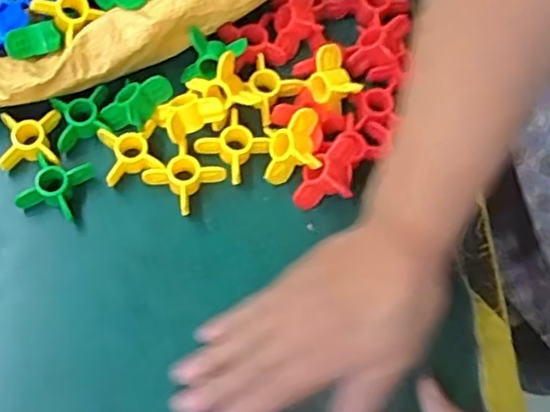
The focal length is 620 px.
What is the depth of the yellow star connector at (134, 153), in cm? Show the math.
Edge pixels: (99, 138), (156, 125)
Actual size ≈ 4.3 cm
Apparent size = sqrt((156 - 99)^2 + (138 - 125)^2) = 58 px
Depth = focal length * actual size / apparent size = 620 * 4.3 / 58 = 46.0 cm
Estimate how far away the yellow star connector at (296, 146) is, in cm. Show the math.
Edge pixels: (312, 109), (270, 183)
Actual size ≈ 6.1 cm
Apparent size = sqrt((312 - 270)^2 + (183 - 109)^2) = 85 px
Depth = focal length * actual size / apparent size = 620 * 6.1 / 85 = 44.5 cm
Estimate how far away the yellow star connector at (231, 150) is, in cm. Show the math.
Edge pixels: (194, 140), (240, 183)
Actual size ≈ 4.6 cm
Apparent size = sqrt((240 - 194)^2 + (183 - 140)^2) = 63 px
Depth = focal length * actual size / apparent size = 620 * 4.6 / 63 = 45.3 cm
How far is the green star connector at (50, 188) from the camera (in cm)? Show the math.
Edge pixels: (16, 205), (93, 167)
Actual size ≈ 6.1 cm
Apparent size = sqrt((93 - 16)^2 + (205 - 167)^2) = 86 px
Depth = focal length * actual size / apparent size = 620 * 6.1 / 86 = 44.0 cm
